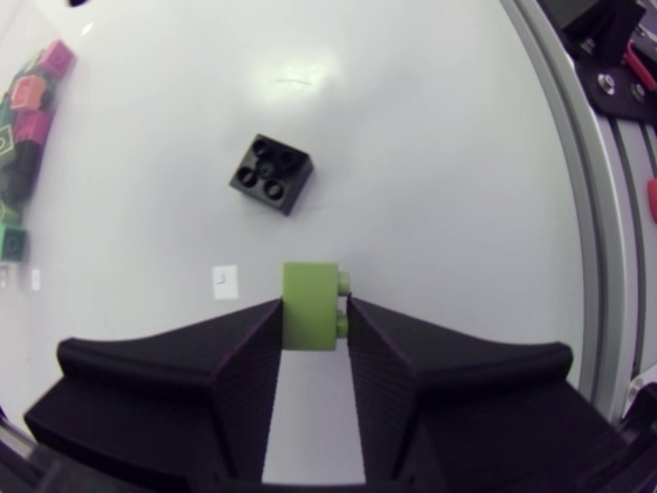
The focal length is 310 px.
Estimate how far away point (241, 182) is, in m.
0.151
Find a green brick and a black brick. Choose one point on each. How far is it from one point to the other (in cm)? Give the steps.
Green brick: pixel (310, 296), depth ~ 10.5 cm
Black brick: pixel (270, 174), depth ~ 15.3 cm
Gap in the image plane ~ 5.4 cm
Depth gap = 15.3 - 10.5 = 4.8 cm
Straight-line distance = sqrt(gap in the image plane**2 + depth gap**2) = sqrt(5.4**2 + 4.8**2) = 7.2 cm
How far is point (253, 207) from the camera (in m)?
0.171
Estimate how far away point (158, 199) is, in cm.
18.0
